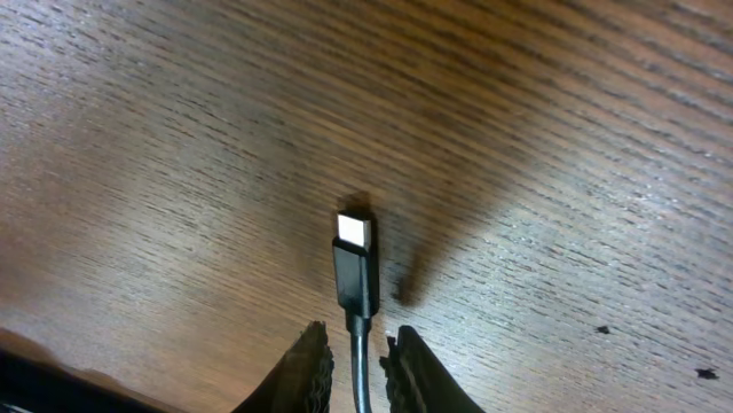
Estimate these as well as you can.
The point at (281, 122) vs the point at (242, 327): is the first one farther from the camera? Answer yes or no.
no
Between the point at (427, 108) and the point at (305, 251), how much farther out is the latter?
1.2 inches
depth check: the point at (24, 360) vs the point at (576, 305), which is farther
the point at (24, 360)
I want to know how far the point at (307, 174) is from the camera.
3.1 inches
